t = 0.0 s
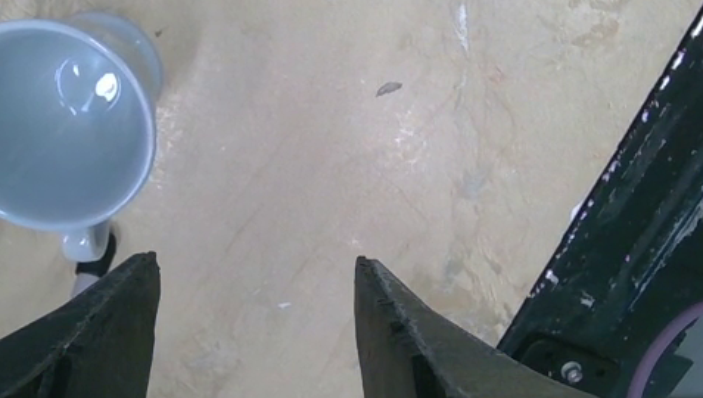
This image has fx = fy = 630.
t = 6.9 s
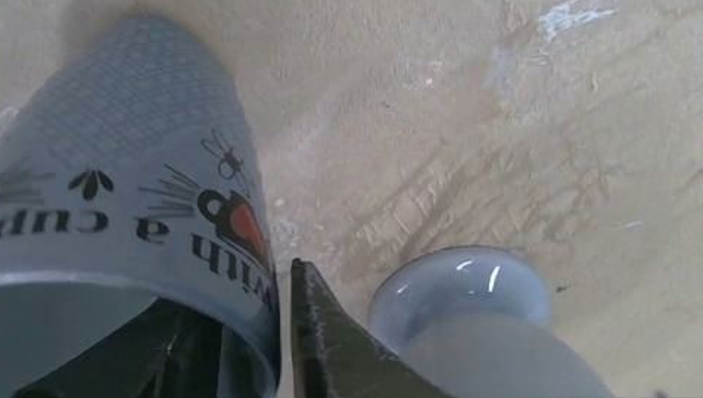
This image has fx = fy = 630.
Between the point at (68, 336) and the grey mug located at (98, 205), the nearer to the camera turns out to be the grey mug located at (98, 205).
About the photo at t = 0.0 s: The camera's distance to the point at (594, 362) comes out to 43.6 centimetres.
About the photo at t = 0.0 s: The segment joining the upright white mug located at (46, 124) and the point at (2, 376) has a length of 24.3 centimetres.
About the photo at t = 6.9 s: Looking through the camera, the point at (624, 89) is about 19.3 centimetres away.
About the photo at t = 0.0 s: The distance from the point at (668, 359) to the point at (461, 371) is 41.6 centimetres.
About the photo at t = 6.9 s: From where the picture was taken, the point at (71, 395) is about 7.1 centimetres away.
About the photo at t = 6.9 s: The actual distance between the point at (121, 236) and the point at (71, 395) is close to 3.1 centimetres.
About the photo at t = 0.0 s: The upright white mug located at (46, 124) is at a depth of 28.9 centimetres.
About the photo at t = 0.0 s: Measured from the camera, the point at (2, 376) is 7.7 centimetres away.
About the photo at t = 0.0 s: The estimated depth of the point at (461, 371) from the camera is 8.5 centimetres.
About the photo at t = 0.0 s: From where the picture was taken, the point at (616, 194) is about 39.3 centimetres away.
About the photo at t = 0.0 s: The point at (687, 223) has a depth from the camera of 40.4 centimetres.
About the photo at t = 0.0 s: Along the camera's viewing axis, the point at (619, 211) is 39.8 centimetres out.
